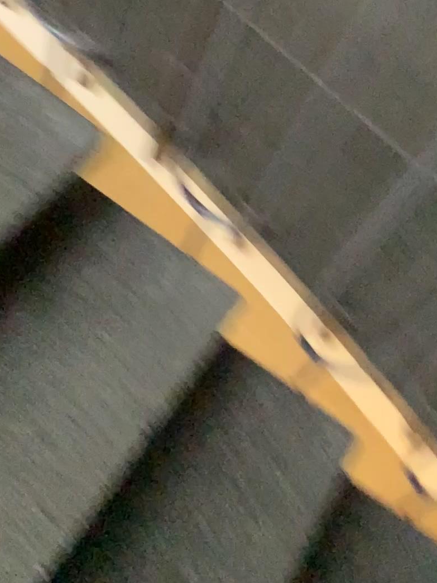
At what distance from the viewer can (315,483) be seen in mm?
1454

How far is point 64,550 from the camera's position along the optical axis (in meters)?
1.18

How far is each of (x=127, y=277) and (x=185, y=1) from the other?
47.2 inches

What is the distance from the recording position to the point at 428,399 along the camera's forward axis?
1945 millimetres

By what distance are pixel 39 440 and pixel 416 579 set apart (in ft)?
2.48

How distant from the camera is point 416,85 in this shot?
93.9 inches

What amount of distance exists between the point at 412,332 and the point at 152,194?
0.78 meters

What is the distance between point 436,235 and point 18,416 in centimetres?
124

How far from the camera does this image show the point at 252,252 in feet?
6.65

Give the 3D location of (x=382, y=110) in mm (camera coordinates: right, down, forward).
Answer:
(442, -486, 2329)

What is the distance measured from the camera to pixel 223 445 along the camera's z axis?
144 centimetres

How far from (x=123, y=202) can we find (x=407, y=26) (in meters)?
1.43

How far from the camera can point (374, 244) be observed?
1.99 m

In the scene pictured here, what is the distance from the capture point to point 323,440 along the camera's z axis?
1.49 metres

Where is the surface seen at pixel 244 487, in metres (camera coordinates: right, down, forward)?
(0.04, 0.30, 1.42)

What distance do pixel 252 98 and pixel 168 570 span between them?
1.24 metres

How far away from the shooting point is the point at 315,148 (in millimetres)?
2131

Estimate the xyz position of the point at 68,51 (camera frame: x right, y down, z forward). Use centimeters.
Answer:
(-31, -49, 178)
